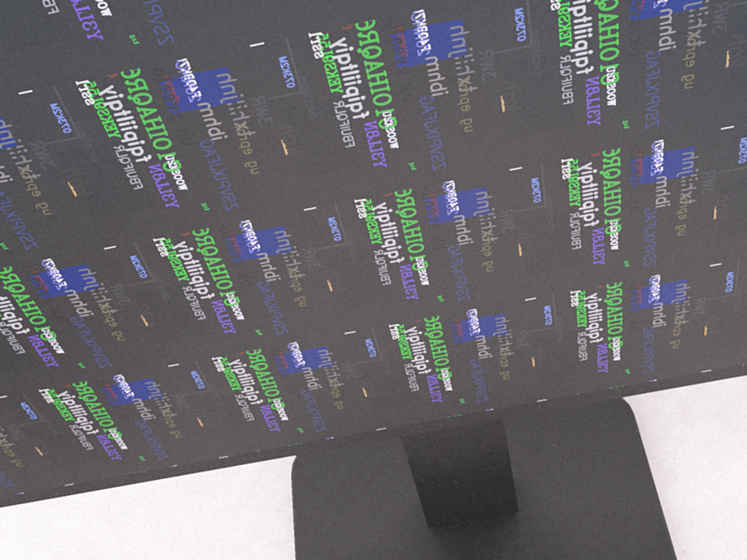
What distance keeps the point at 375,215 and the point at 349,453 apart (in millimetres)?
298

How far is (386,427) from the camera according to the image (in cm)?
56.6

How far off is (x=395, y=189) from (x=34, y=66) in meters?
0.142

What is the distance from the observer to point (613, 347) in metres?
0.532

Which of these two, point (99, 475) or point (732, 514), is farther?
point (732, 514)

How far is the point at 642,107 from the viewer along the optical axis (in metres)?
0.418

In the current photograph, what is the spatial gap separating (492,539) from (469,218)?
272 mm

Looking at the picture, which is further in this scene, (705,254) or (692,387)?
(692,387)

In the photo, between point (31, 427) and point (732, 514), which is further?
point (732, 514)

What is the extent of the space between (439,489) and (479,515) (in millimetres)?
42

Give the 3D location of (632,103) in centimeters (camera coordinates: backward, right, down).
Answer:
(-41.6, 9.6, -6.6)

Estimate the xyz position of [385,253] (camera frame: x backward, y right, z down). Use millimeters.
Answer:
(-466, 5, -11)

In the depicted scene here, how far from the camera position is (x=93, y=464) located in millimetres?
567

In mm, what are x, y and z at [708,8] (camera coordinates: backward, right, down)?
(-386, 116, -94)

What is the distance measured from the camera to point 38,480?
0.573 meters

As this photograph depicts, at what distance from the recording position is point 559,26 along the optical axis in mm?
386

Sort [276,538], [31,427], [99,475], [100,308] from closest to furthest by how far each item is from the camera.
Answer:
[100,308] → [31,427] → [99,475] → [276,538]

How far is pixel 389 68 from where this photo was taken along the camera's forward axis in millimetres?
393

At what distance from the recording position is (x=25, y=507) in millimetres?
743

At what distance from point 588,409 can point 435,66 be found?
0.364 metres

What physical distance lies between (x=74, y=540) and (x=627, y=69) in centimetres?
49.1

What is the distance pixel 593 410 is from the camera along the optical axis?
0.702 m

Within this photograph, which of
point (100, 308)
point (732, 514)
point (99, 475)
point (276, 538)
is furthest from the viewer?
point (276, 538)
